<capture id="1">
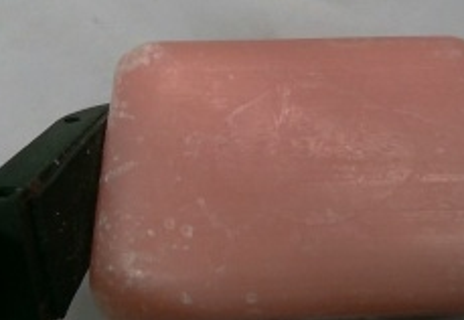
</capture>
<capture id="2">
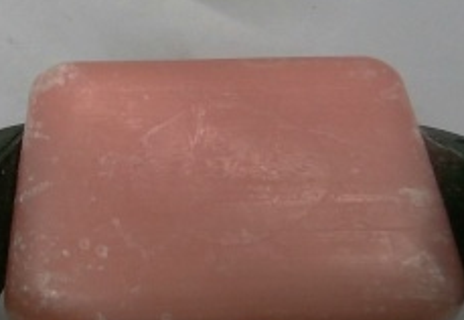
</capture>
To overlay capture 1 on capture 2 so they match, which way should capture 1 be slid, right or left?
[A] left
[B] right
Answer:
[A] left
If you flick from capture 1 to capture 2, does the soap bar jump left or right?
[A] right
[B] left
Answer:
[B] left
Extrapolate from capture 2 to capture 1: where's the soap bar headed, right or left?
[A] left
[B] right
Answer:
[B] right
